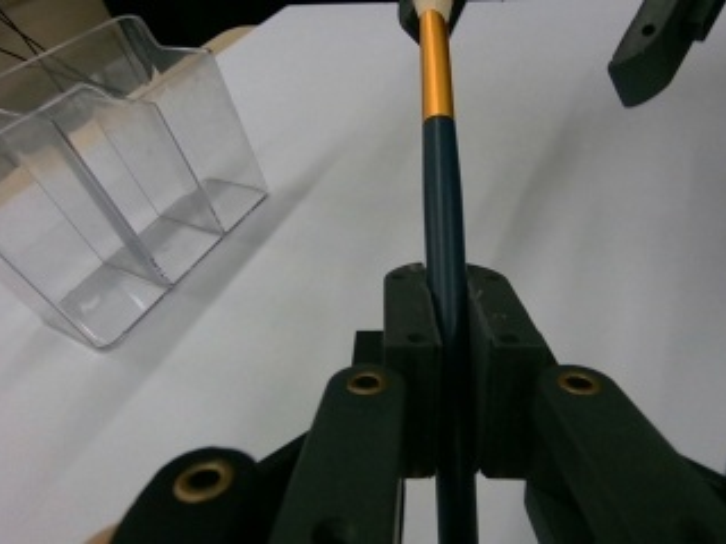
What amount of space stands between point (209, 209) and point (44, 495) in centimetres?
14.3

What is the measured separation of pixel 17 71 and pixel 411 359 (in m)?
0.250

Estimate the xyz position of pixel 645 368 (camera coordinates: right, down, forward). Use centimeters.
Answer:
(10.3, 3.5, 17.2)

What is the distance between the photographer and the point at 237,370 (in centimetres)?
21.4

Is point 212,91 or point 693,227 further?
point 212,91

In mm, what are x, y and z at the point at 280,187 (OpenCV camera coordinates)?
(-50, -52, 307)

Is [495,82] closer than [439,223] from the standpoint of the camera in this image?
No

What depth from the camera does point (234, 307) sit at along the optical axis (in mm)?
241

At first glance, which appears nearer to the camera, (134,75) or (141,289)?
(141,289)

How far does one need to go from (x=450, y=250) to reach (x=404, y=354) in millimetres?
24

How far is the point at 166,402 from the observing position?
0.689 ft

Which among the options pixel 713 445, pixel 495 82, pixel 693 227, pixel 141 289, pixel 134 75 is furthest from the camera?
pixel 495 82

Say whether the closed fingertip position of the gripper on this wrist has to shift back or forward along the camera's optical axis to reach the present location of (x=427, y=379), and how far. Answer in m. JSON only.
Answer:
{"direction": "back", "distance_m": 0.045}

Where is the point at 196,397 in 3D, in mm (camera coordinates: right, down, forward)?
(-68, 52, 209)

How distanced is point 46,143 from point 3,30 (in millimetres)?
1526

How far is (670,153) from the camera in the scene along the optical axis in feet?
0.826

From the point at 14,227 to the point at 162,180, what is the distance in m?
0.063

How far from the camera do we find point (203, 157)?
25.3cm

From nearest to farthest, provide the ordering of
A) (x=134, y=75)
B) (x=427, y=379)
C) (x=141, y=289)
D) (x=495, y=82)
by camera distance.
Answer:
(x=427, y=379), (x=141, y=289), (x=134, y=75), (x=495, y=82)

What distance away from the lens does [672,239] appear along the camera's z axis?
0.210m

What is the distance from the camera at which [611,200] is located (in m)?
0.236

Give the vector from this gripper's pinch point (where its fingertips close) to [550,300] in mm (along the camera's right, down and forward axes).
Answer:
(61, 5, 90)

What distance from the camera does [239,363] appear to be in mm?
216

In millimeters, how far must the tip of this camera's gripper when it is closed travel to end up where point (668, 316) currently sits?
125

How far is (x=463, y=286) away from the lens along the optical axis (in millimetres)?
81

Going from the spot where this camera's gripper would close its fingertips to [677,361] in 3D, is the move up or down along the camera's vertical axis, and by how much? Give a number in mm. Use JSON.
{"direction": "down", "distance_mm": 26}

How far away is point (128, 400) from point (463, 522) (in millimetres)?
178
